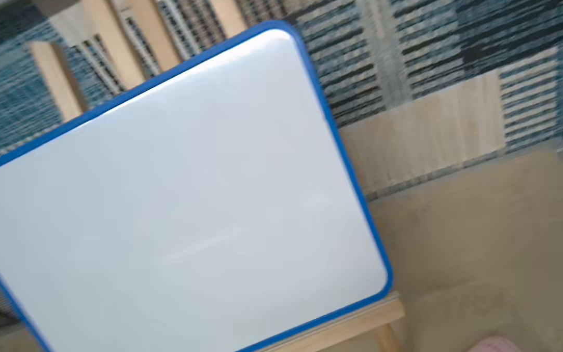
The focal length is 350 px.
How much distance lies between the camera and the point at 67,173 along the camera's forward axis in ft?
0.969

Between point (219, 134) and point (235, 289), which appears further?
point (235, 289)

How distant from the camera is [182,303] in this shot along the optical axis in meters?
0.300

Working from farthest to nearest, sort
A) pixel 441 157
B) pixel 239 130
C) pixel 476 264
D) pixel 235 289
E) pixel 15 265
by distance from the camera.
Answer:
pixel 441 157, pixel 476 264, pixel 15 265, pixel 235 289, pixel 239 130

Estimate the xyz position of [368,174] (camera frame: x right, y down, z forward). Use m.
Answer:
(0.130, -0.002, 0.504)

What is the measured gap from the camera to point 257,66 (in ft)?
0.835

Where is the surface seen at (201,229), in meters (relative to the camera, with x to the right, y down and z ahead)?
(-0.060, 0.040, 0.285)

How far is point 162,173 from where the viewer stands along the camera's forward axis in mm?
282

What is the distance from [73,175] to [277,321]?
0.186 metres

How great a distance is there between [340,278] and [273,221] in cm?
6.8

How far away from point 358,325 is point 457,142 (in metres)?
0.316

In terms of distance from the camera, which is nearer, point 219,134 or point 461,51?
point 219,134

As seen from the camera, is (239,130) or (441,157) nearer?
(239,130)

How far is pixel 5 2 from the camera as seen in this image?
415 millimetres

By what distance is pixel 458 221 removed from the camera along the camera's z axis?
1.296 feet

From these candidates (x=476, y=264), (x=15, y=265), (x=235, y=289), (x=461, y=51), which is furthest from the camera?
(x=461, y=51)

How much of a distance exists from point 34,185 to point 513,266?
42.8cm

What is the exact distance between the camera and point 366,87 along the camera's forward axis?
1.466 ft

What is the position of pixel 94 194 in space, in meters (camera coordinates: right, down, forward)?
(-0.138, 0.015, 0.295)

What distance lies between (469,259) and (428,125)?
186mm

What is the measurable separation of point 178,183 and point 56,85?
10.5 centimetres

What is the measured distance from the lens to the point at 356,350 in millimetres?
339

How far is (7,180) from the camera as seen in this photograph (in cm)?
30.5
